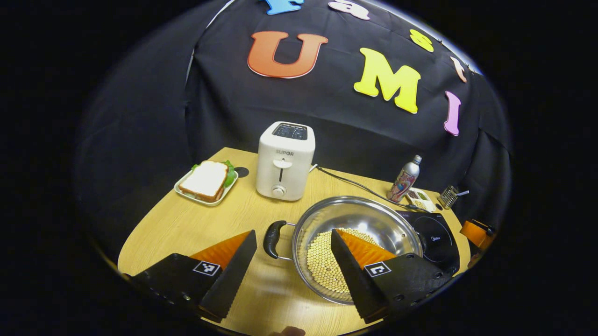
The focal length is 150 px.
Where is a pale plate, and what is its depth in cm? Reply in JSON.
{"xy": [180, 188], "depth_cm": 25.7}
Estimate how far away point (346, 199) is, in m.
0.28
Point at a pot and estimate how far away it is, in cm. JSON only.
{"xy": [369, 219], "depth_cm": 28.4}
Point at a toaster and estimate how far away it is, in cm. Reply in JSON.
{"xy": [284, 161], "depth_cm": 28.6}
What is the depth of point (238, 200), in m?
0.31
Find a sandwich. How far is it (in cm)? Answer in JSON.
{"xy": [204, 179], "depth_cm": 29.3}
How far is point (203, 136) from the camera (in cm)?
53.5
